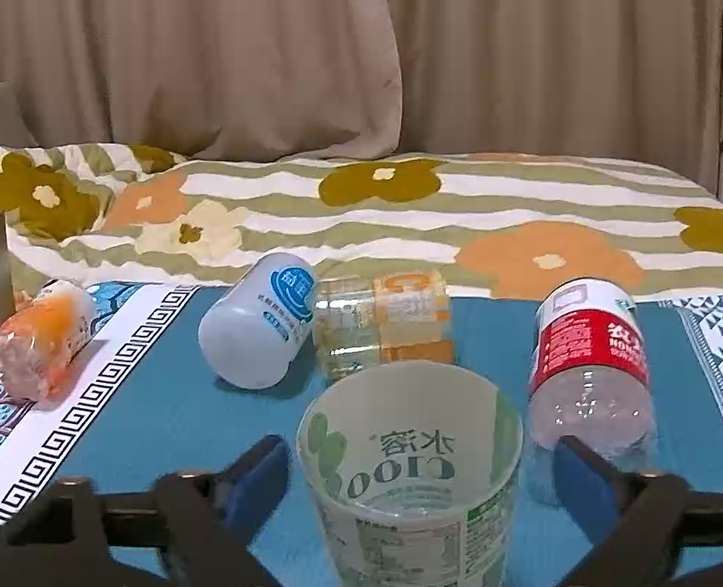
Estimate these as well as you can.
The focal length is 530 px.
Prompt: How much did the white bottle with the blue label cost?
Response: Can't tell from the photo

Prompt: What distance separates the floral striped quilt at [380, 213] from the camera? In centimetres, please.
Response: Roughly 100.9 centimetres from the viewpoint.

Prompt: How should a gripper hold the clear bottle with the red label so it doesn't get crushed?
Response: Gently, around its middle

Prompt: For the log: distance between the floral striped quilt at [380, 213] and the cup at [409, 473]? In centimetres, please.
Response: Straight line: 87.9 centimetres.

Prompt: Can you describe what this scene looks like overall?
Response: Several plastic containers and bottles sit on a blue cloth with patterned borders, with dark gripper fingers reaching in from the bottom. Behind them is a striped, flowery bedcover, and plain curtains hang at the back.

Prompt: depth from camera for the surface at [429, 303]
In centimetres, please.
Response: Depth: 30.0 centimetres.

